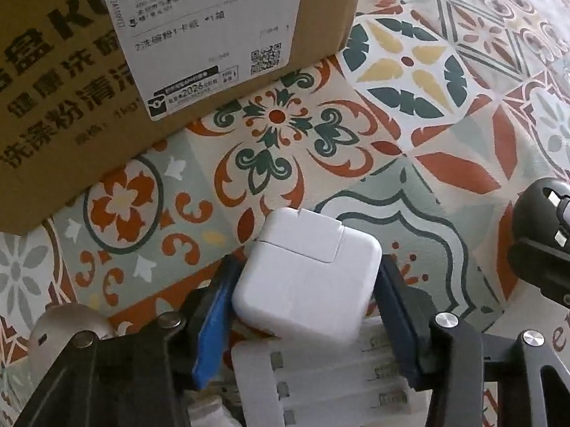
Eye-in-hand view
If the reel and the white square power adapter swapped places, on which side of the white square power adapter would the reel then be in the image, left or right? left
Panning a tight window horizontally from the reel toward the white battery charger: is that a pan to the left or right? left
